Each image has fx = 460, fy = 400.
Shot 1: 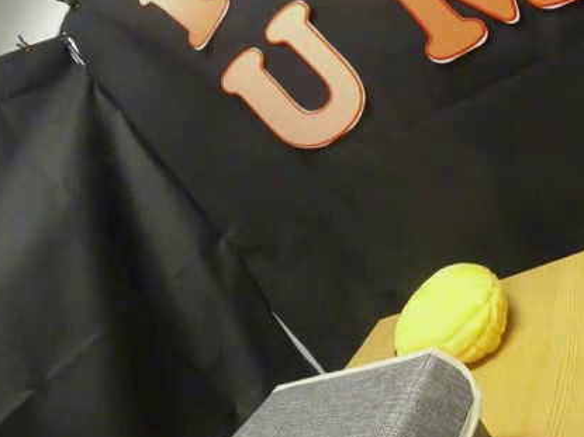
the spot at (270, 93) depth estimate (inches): 36.3
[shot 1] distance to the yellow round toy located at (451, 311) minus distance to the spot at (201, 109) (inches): -20.5
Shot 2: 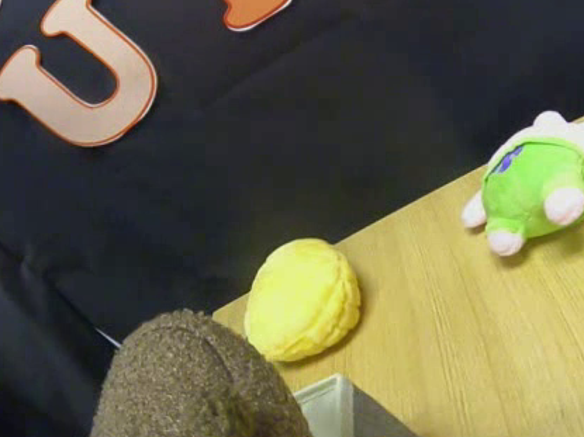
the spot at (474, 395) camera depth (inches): 14.2
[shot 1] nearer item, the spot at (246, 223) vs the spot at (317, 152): spot at (317, 152)
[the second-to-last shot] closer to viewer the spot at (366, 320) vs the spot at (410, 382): spot at (410, 382)
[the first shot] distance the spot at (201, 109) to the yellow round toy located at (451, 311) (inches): 30.8
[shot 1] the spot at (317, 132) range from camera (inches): 35.5
